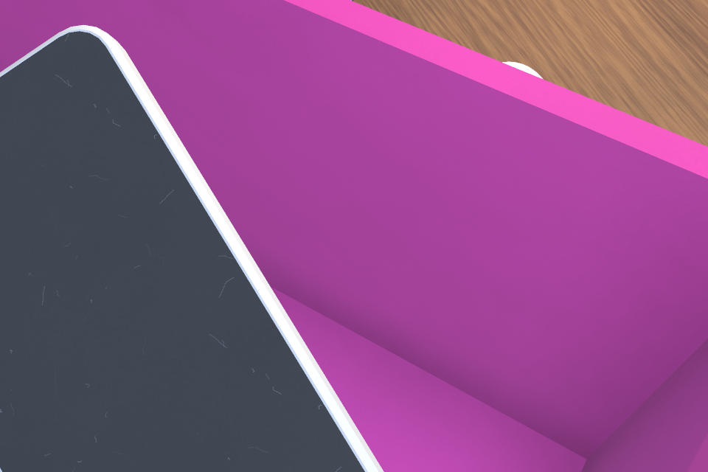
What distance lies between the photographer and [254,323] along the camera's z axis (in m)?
0.152

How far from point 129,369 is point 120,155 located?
45 mm

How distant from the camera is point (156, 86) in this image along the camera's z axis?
0.233 metres

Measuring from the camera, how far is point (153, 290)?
0.155 meters

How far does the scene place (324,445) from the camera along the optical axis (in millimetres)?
148

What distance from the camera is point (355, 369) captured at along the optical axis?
0.300 meters

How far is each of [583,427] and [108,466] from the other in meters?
0.169

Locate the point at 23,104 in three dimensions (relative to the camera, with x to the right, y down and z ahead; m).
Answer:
(-0.071, -0.028, 0.163)

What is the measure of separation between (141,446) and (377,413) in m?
0.150

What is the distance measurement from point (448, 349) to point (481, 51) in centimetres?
18.6

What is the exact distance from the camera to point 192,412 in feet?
0.498

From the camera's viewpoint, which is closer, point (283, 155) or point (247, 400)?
point (247, 400)

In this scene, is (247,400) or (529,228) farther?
(529,228)

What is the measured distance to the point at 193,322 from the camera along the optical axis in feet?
0.504

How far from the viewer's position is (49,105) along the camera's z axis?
16.2 centimetres

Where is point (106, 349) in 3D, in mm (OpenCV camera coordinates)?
(-51, 23, 155)

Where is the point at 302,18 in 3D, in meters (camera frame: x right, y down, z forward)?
(-0.012, -0.049, 0.170)

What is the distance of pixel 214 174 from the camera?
0.261m

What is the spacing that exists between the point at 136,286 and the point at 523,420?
178 millimetres

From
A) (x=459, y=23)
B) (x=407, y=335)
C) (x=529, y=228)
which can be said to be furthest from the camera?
(x=459, y=23)

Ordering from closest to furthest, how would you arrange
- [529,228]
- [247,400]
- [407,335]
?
1. [247,400]
2. [529,228]
3. [407,335]

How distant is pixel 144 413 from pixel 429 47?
0.316ft

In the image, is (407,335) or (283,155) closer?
(283,155)
